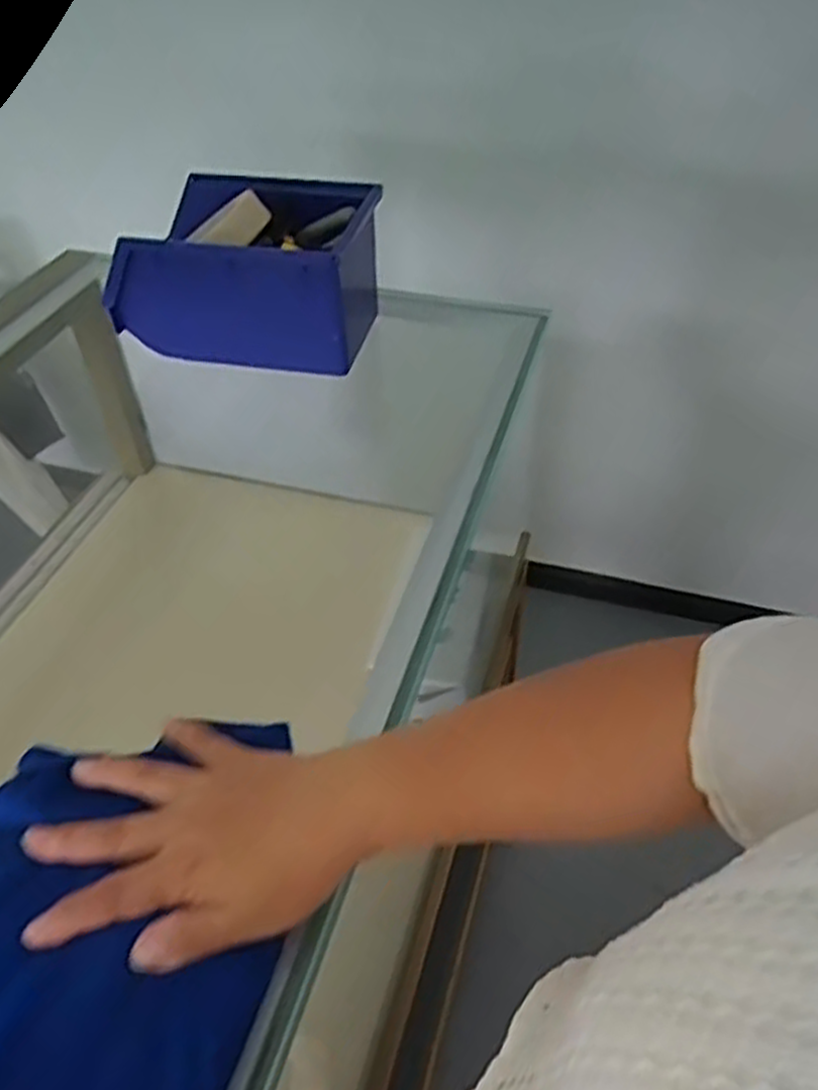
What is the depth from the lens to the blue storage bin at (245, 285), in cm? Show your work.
Edge pixels: (105, 285), (377, 285)
Real size across the view ≈ 24.1 cm
Size in pixels = 377 − 105 = 272 px
Focal length ≈ 800 px
Distance from the camera = focal length × real size ÷ size in pixels = 800 × 24.1 ÷ 272 = 70.9 cm
